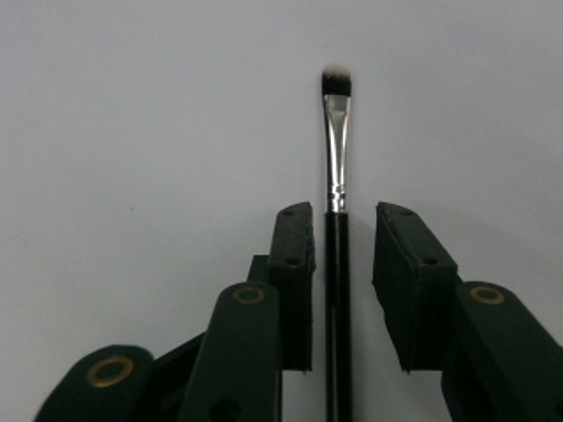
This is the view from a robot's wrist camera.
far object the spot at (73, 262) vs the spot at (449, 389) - The spot at (73, 262).
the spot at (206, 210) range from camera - 128 millimetres.
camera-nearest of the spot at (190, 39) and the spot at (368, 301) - The spot at (368, 301).
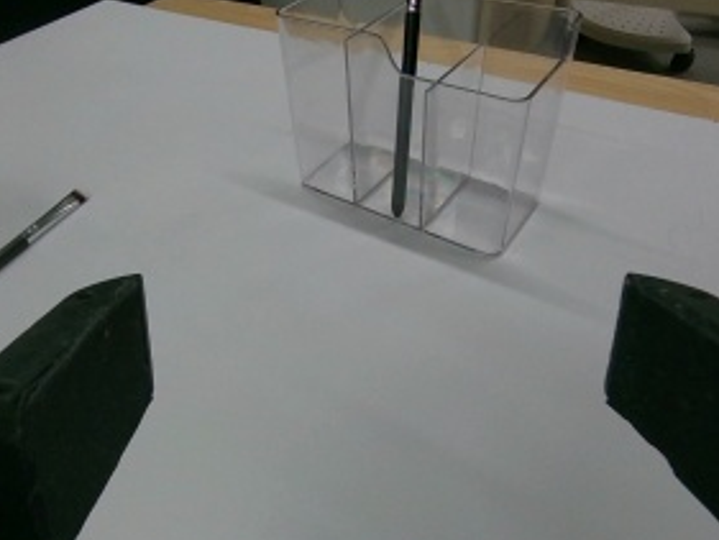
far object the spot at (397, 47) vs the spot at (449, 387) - The spot at (397, 47).
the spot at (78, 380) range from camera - 68 millimetres.
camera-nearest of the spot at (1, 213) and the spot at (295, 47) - The spot at (295, 47).
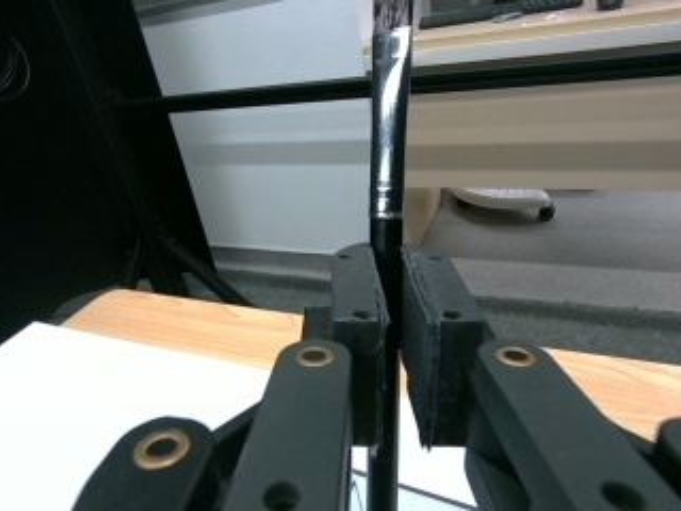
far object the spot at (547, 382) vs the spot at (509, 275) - The spot at (509, 275).
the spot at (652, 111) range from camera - 1055 millimetres.
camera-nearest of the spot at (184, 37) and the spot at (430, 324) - The spot at (430, 324).
